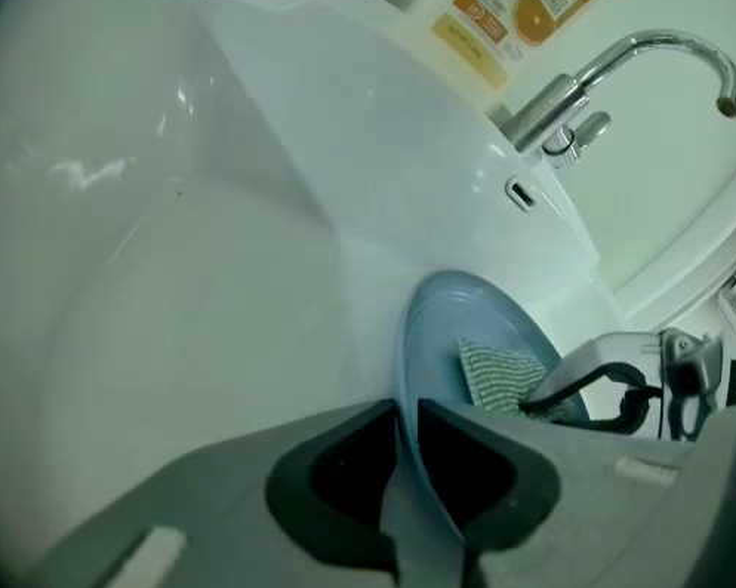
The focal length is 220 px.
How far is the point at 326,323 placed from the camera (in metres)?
0.133

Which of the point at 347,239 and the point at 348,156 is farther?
the point at 347,239

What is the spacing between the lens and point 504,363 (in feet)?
0.485

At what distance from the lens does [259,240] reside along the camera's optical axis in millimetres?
127

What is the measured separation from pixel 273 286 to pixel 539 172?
346 mm

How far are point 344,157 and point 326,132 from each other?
20mm

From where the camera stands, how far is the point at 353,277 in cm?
15.8

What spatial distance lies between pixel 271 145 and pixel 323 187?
0.139 feet

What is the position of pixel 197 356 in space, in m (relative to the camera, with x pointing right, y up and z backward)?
(-0.071, -0.026, -0.083)

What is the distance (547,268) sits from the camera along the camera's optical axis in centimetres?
24.9

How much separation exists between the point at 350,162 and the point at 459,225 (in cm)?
10.8

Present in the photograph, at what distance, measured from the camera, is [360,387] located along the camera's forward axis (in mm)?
125

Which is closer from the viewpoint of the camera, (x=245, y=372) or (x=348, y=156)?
(x=245, y=372)

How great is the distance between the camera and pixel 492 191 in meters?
0.164

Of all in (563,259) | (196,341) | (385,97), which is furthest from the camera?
(563,259)

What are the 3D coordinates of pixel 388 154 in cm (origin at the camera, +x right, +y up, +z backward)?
(1.2, 9.4, -13.5)

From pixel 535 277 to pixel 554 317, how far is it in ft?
0.424

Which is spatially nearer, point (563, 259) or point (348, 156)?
point (348, 156)

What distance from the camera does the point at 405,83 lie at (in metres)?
0.105

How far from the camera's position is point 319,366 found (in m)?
0.119

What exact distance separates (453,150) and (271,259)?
0.146 m

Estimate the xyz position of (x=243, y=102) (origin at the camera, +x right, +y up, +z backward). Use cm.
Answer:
(-7.5, 10.7, -9.7)

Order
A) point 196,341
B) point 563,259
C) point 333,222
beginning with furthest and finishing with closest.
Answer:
point 563,259, point 333,222, point 196,341
